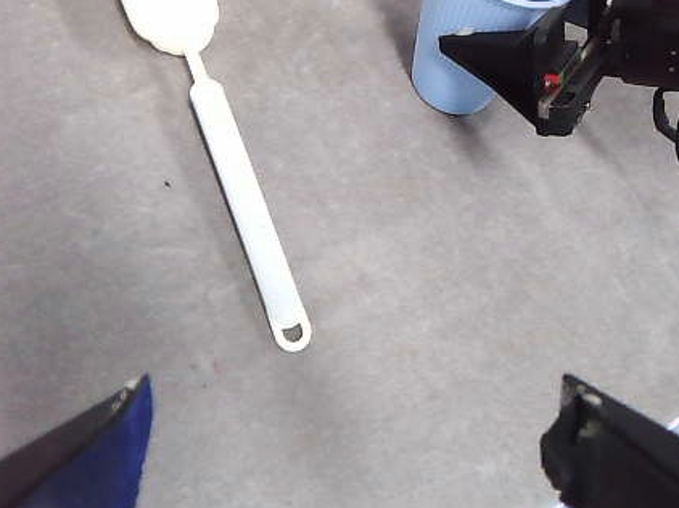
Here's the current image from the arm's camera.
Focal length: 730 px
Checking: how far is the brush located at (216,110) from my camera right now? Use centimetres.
It's about 41.5 centimetres away.
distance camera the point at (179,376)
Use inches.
14.3 inches from the camera.
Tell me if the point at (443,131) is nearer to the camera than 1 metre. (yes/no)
Yes.
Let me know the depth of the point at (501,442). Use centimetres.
It's 38.1 centimetres away.
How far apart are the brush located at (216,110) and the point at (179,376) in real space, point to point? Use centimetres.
Close to 15.2 centimetres.
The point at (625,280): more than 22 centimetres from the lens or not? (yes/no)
Yes.
